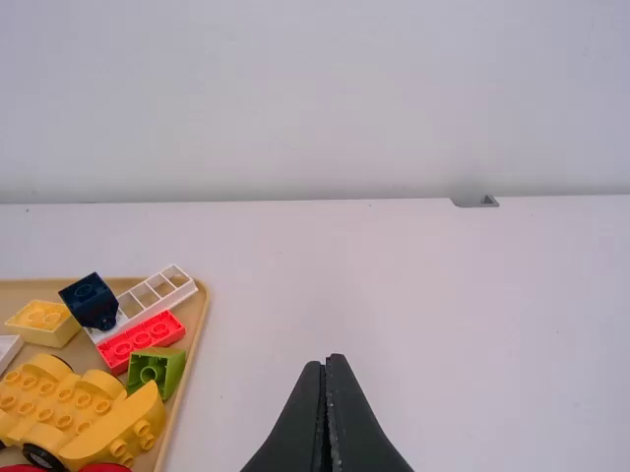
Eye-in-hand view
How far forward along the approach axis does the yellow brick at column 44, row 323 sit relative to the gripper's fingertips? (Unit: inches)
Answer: approx. 7.5in
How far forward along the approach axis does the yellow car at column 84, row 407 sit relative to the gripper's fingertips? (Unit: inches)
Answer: approx. 4.3in
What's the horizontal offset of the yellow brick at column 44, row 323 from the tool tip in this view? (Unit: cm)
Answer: left 24.0cm
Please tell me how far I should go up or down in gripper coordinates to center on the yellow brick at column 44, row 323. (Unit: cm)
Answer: down 13.5cm
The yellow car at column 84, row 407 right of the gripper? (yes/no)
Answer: no
